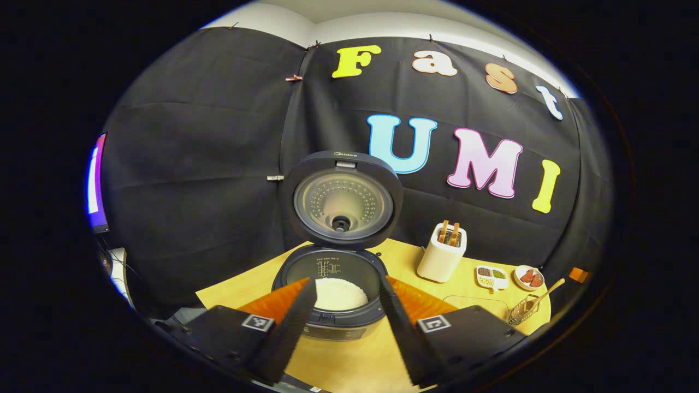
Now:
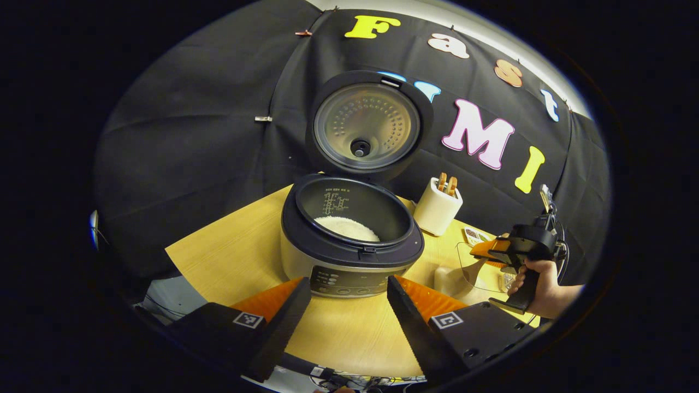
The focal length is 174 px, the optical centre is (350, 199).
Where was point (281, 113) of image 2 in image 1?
[291, 169]
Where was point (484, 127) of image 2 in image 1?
[489, 155]
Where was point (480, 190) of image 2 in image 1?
[496, 223]
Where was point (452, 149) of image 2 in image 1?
[460, 188]
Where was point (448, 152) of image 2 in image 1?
[456, 191]
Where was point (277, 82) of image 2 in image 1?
[282, 138]
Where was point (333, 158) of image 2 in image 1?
[320, 233]
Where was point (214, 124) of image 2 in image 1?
[229, 186]
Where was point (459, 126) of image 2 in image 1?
[463, 161]
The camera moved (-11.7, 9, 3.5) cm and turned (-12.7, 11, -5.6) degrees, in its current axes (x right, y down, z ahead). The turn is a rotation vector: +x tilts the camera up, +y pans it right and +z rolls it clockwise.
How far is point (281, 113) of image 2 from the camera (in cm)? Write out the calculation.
In image 1: (291, 169)
Lens distortion: too large to triangulate
Estimated depth ≈ 79.8 cm
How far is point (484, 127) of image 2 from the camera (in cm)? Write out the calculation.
In image 1: (489, 155)
Lens distortion: too large to triangulate
Estimated depth ≈ 58.4 cm
